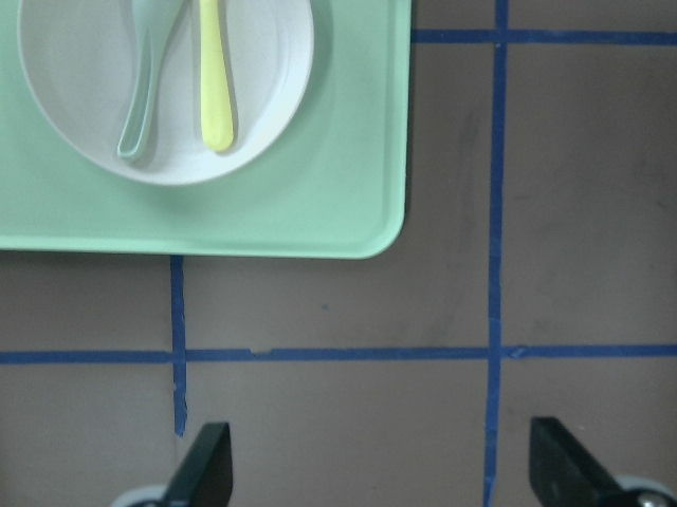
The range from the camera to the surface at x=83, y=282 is 15 in.
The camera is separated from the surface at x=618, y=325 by 15 in.
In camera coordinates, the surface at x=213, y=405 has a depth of 15 in.
